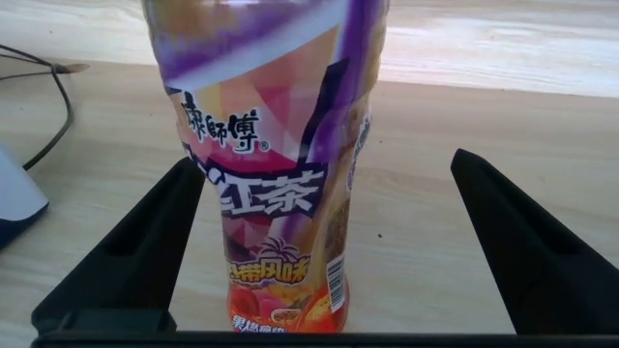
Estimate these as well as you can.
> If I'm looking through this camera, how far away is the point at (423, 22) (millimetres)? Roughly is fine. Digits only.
384
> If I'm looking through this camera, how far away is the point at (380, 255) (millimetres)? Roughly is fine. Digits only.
216
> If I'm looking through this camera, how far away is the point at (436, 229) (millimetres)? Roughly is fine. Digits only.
233
